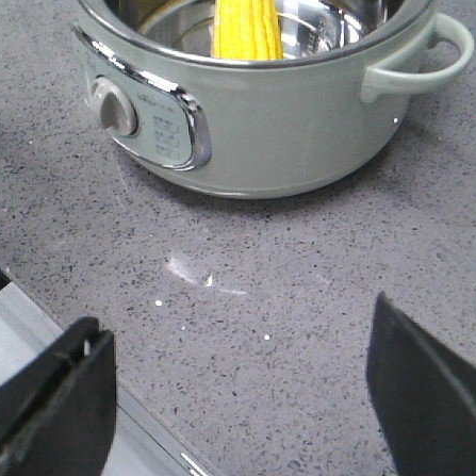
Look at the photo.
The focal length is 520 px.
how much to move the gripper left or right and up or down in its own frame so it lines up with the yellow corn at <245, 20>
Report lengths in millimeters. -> Move the gripper 6 mm right and 64 mm up.
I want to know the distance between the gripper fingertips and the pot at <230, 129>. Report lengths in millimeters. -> The gap is 204 mm.
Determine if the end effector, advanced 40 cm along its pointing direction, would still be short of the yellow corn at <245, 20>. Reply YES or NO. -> NO.
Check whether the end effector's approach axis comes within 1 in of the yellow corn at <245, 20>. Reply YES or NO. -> NO.
